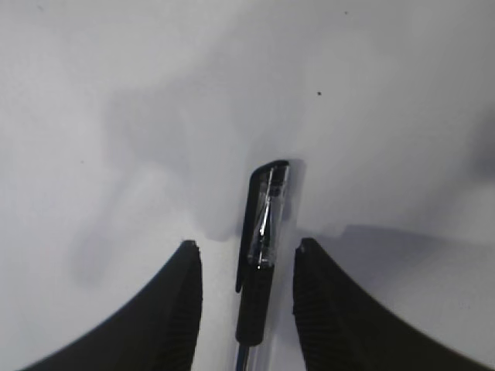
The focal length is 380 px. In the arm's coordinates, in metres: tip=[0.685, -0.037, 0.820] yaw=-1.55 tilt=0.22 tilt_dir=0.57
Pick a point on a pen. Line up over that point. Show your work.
Pen: at (261, 255)
Going straight down, the gripper lands at: (249, 230)
Error right in the picture ≈ 0.004 m
Error up in the picture ≈ -0.008 m
Picture right, in the arm's axes = (cos(yaw), sin(yaw)) = (cos(-1.55), sin(-1.55)) = (0.021, -1.000)
Picture up, in the arm's axes = (-sin(yaw), cos(yaw)) = (1.000, 0.021)
Move = error right * picture right + error up * picture up = 0.004 * (0.021, -1.000) + (-0.008) * (1.000, 0.021) = (-0.008, -0.004) m
Target = tip + move = (0.685, -0.037) + (-0.008, -0.004) = (0.677, -0.041) m
Length of the move = sqrt((-0.008)^2 + (-0.004)^2) = 0.009 m
Already lined up (within 0.02 m)? 0.009 < 0.02, so yes
